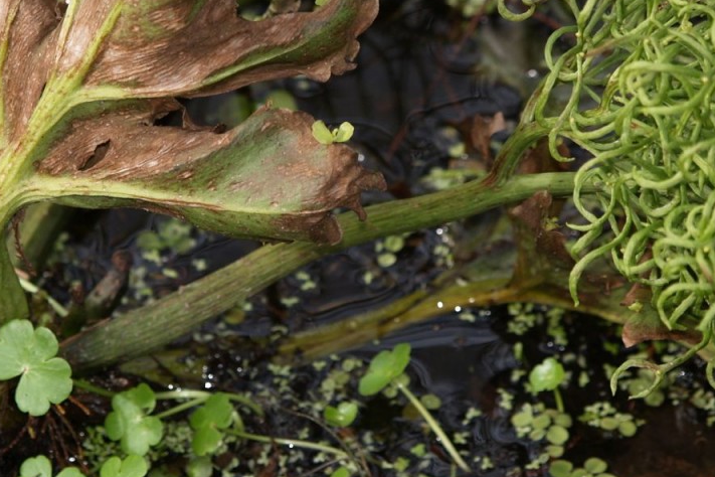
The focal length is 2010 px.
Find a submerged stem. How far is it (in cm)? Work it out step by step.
Position in the image: (285, 264)
Edges: (62, 354), (568, 173)
Apparent span = √((568 - 62)² + (354 - 173)²) = 537 px
Physical span ≈ 15.5 cm
Distance = focal length × physical span / apparent span = 2010 × 15.5 / 537 = 58.0 cm
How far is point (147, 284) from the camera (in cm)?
65.2
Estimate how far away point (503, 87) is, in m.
0.714
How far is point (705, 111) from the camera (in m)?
0.512
